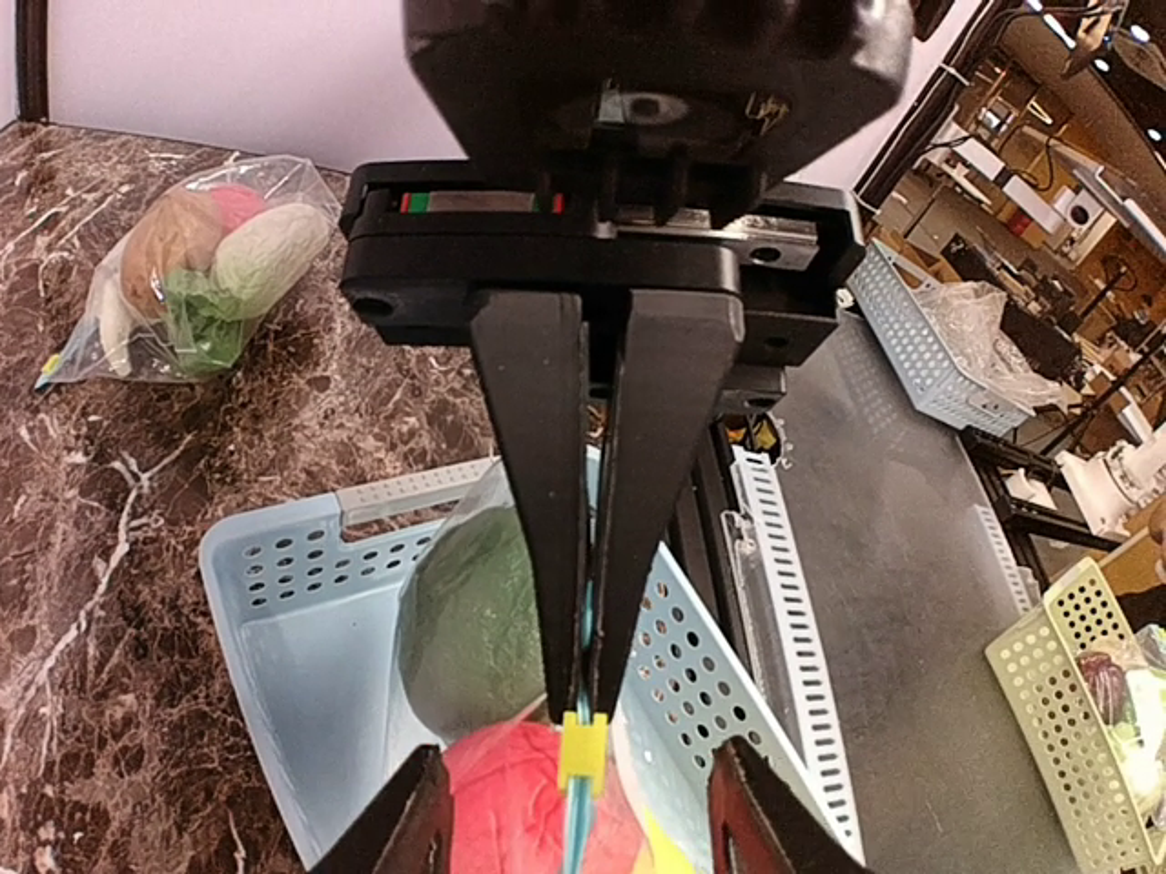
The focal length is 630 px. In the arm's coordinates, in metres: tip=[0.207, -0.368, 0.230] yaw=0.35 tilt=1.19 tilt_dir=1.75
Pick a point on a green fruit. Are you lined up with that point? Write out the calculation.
Green fruit: at (470, 656)
Spot straight below the gripper: (549, 787)
Gap right in the image ≈ -0.005 m
Gap up in the image ≈ 0.048 m
Image right, in the arm's axes = (cos(yaw), sin(yaw)) = (cos(0.35), sin(0.35)) = (0.939, 0.343)
Image up, in the arm's axes = (-sin(yaw), cos(yaw)) = (-0.343, 0.939)
Move = gap right × image right + gap up × image up = -0.005 × (0.939, 0.343) + 0.048 × (-0.343, 0.939) = (-0.021, 0.043) m
Goal = tip + move = (0.207, -0.368) + (-0.021, 0.043) = (0.186, -0.325) m
Distance to move = √((-0.021)² + 0.043²) = 0.048 m
Lined up (within 0.02 m)? 0.048 ≥ 0.02, so no
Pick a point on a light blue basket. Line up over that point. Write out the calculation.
Light blue basket: at (301, 596)
Spot straight below the gripper: (549, 787)
Gap right in the image ≈ -0.068 m
Gap up in the image ≈ 0.114 m
Image right, in the arm's axes = (cos(yaw), sin(yaw)) = (cos(0.35), sin(0.35)) = (0.939, 0.343)
Image up, in the arm's axes = (-sin(yaw), cos(yaw)) = (-0.343, 0.939)
Move = gap right × image right + gap up × image up = -0.068 × (0.939, 0.343) + 0.114 × (-0.343, 0.939) = (-0.103, 0.084) m
Goal = tip + move = (0.207, -0.368) + (-0.103, 0.084) = (0.104, -0.284) m
Distance to move = √((-0.103)² + 0.084²) = 0.133 m
Already lined up (within 0.02 m)? 0.133 ≥ 0.02, so no
